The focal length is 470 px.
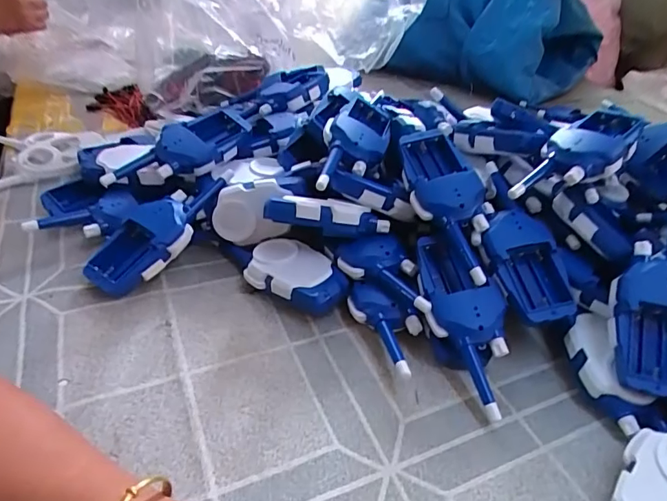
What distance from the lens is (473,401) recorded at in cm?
37.9

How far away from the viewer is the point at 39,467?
0.275 m

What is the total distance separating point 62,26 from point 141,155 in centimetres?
52.9

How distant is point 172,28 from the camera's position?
59.6cm

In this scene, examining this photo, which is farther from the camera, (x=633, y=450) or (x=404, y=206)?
(x=404, y=206)

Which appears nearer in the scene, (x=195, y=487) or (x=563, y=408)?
(x=195, y=487)

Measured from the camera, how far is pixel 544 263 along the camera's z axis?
1.323 feet

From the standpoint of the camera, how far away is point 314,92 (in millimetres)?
570

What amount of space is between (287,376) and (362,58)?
48.1cm

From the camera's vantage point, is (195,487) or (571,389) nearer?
(195,487)

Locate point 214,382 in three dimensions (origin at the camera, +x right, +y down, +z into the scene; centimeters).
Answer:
(-9.5, 10.5, 38.6)

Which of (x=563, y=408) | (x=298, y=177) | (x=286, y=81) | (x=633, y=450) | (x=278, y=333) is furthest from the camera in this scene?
(x=286, y=81)

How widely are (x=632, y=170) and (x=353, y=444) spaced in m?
0.352

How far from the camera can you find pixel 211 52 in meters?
0.635

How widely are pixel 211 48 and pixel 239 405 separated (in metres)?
0.470

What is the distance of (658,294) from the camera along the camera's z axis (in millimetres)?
338

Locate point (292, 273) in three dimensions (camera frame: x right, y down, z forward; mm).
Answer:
(-37, 21, 439)

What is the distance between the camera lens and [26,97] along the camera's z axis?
709mm

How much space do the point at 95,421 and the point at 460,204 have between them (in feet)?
1.071

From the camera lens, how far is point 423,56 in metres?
0.745

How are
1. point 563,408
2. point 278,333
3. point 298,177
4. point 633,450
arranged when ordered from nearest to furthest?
point 633,450
point 563,408
point 278,333
point 298,177

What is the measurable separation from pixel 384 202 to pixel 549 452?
0.798 ft

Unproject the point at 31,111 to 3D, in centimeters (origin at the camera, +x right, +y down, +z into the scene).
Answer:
(-41.7, -19.2, 68.2)
